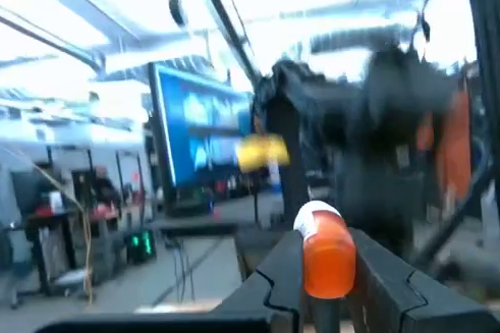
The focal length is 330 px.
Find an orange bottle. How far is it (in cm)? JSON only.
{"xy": [329, 245], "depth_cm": 8.8}
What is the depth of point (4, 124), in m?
4.150
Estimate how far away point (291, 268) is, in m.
0.076
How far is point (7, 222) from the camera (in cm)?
399.5
